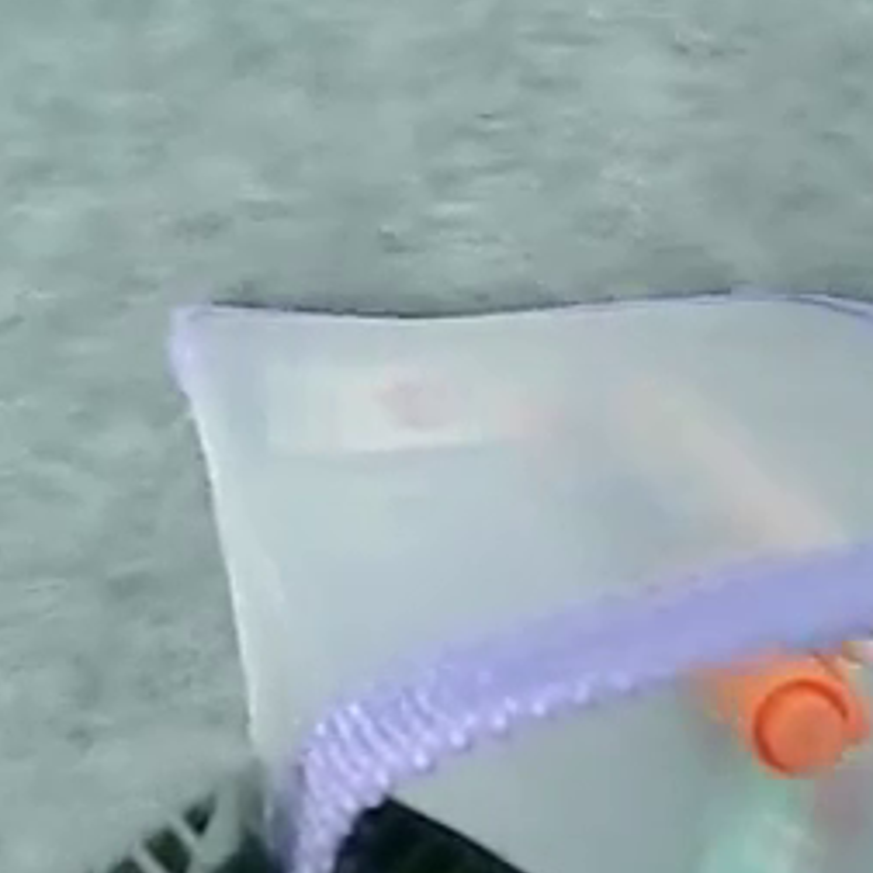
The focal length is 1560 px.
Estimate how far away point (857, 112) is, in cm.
32.9
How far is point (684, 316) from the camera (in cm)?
31.9
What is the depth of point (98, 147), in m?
0.324
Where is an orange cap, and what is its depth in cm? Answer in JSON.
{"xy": [801, 715], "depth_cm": 28.8}
